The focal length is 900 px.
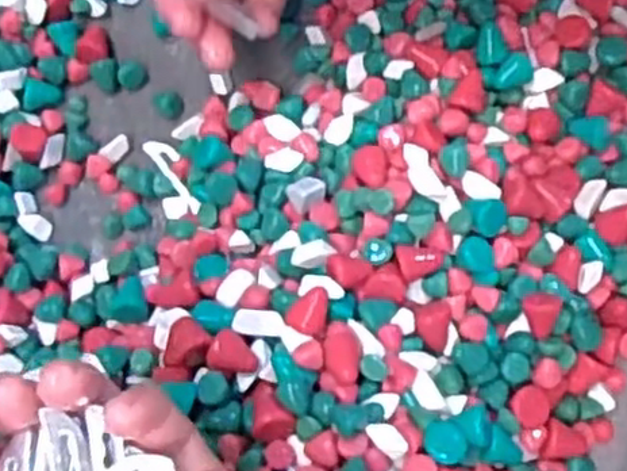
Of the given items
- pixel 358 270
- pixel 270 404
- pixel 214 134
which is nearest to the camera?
pixel 270 404

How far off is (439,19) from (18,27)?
0.17m

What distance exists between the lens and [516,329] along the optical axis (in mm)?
332

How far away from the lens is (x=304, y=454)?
0.29 m

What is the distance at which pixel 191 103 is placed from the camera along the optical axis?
37.8cm

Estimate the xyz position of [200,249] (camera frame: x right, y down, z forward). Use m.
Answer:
(-0.043, 0.005, 0.341)

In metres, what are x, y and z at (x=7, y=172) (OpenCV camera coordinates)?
(-0.124, -0.025, 0.367)

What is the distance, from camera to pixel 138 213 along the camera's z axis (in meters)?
0.36

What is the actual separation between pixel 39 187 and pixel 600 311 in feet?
0.74

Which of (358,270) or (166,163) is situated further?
(166,163)

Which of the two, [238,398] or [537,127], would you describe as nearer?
[238,398]

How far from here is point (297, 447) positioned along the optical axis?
294 millimetres

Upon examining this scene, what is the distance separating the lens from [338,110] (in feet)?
1.16

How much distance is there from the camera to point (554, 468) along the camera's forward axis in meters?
0.32

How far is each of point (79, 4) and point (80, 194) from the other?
8.4 centimetres

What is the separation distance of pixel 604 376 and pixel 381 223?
100 mm

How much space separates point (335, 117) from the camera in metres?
0.35

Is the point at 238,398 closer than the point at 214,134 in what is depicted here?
Yes

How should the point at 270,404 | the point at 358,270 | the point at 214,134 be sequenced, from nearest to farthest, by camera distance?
1. the point at 270,404
2. the point at 358,270
3. the point at 214,134

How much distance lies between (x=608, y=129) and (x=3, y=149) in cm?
24.3

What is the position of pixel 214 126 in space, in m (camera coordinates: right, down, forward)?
(-0.040, -0.043, 0.359)

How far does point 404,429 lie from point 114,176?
159 millimetres

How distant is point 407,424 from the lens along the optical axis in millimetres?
294
